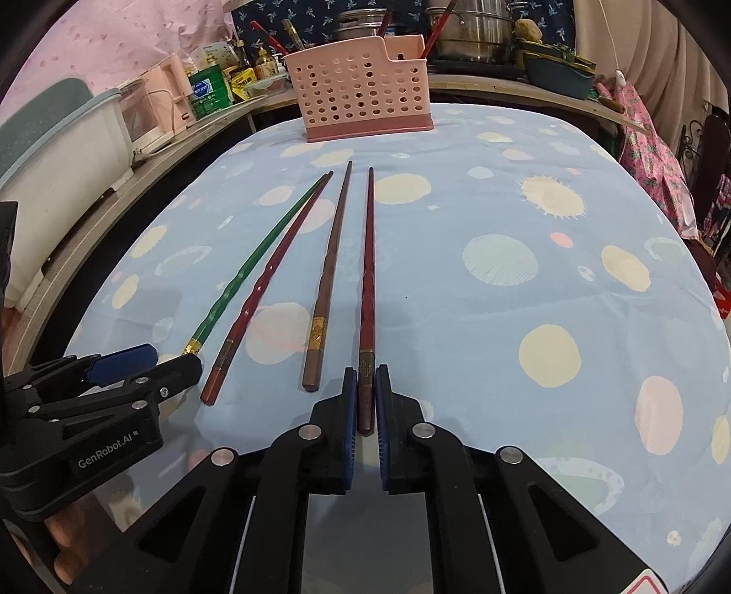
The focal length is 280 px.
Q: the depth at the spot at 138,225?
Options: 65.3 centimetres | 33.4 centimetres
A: 33.4 centimetres
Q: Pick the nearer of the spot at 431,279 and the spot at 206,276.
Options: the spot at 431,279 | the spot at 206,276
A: the spot at 431,279
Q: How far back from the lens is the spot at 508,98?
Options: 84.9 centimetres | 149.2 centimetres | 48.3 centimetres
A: 48.3 centimetres
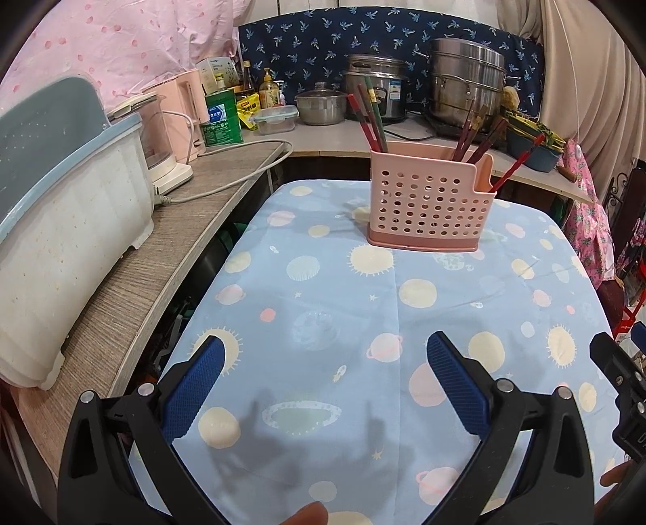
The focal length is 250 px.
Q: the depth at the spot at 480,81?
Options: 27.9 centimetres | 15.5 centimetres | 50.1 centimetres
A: 50.1 centimetres
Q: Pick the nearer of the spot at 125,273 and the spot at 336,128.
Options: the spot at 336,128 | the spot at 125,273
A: the spot at 125,273
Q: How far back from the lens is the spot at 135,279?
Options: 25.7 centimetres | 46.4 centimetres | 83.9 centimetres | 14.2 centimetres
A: 25.7 centimetres
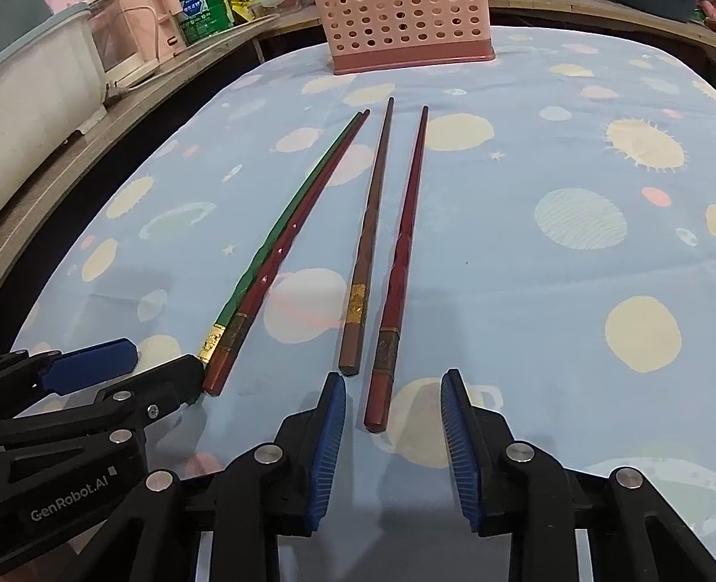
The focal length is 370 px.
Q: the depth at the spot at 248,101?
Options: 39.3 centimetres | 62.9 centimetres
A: 39.3 centimetres
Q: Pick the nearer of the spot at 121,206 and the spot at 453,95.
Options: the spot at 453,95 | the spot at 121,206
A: the spot at 453,95
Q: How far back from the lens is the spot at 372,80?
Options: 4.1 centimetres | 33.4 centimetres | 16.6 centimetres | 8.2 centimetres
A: 33.4 centimetres
